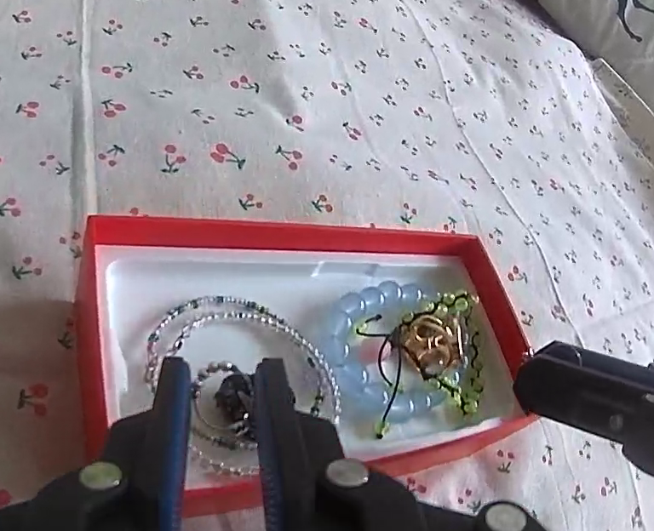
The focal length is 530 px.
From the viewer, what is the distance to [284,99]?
0.317 meters

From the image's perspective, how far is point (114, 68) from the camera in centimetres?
27.2

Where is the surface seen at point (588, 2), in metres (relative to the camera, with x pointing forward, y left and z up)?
(0.692, -0.442, 0.405)

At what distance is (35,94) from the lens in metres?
0.233

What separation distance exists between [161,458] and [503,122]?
1.511 feet

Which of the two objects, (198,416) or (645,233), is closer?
(198,416)

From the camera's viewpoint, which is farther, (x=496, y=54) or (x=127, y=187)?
(x=496, y=54)

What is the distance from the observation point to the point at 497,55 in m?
0.499

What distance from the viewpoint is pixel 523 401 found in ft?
0.529

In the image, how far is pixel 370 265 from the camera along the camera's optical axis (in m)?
0.223

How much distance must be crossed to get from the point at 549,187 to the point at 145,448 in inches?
16.93

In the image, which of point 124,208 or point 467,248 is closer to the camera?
point 124,208

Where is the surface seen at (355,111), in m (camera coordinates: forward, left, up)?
(0.354, -0.022, 0.106)

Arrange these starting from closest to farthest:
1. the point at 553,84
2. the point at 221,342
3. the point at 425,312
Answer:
the point at 221,342, the point at 425,312, the point at 553,84

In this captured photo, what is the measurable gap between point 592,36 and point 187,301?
81.2 centimetres

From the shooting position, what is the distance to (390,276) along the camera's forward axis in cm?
22.8

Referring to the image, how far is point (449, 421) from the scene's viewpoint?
0.201 m

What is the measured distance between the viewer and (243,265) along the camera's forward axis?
0.192 metres

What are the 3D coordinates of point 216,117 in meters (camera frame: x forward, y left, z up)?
(0.274, 0.059, 0.081)

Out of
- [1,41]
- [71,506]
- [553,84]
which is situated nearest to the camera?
[71,506]

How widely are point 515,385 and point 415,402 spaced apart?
0.043 meters

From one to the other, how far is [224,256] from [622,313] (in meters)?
0.342

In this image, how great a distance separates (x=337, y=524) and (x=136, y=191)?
0.193 metres
